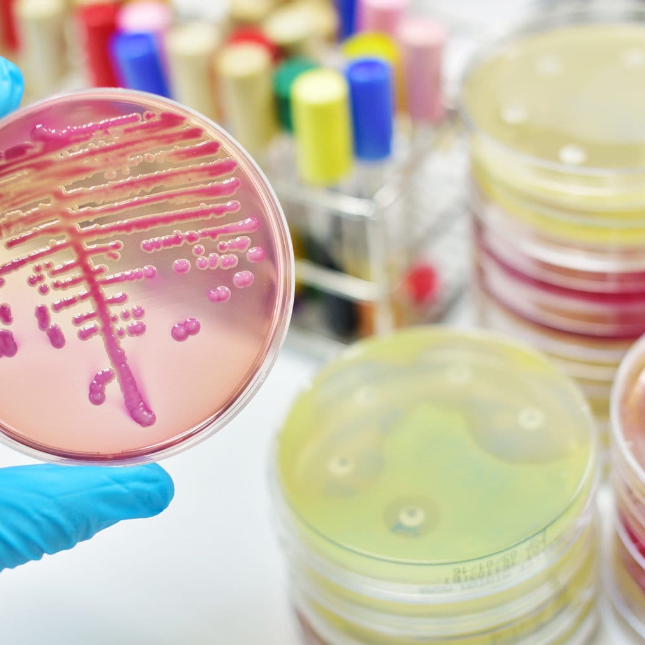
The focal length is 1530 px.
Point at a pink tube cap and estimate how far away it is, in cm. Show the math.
Pixel: (423, 68)
Edge pixels: (420, 18), (426, 122)
Size in the image = sqrt((426 - 420)^2 + (122 - 18)^2) = 104 px
Physical size ≈ 3.4 cm
Distance = focal length * physical size / size in the image = 1530 * 3.4 / 104 = 50.0 cm
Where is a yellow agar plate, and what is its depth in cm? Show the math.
Pixel: (435, 456)
Edge pixels: (277, 470), (591, 444)
Size in the image = sqrt((591 - 277)^2 + (470 - 444)^2) = 315 px
Physical size ≈ 8.8 cm
Distance = focal length * physical size / size in the image = 1530 * 8.8 / 315 = 42.7 cm
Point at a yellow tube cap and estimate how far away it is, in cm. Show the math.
Pixel: (322, 127)
Edge pixels: (318, 69), (325, 186)
Size in the image = sqrt((325 - 318)^2 + (186 - 69)^2) = 117 px
Physical size ≈ 3.6 cm
Distance = focal length * physical size / size in the image = 1530 * 3.6 / 117 = 47.1 cm
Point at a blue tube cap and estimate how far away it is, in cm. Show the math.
Pixel: (371, 108)
Edge pixels: (368, 58), (374, 161)
Size in the image = sqrt((374 - 368)^2 + (161 - 58)^2) = 103 px
Physical size ≈ 3.2 cm
Distance = focal length * physical size / size in the image = 1530 * 3.2 / 103 = 47.5 cm
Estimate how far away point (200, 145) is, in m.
0.390
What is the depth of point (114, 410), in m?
0.389
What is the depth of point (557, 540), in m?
0.402
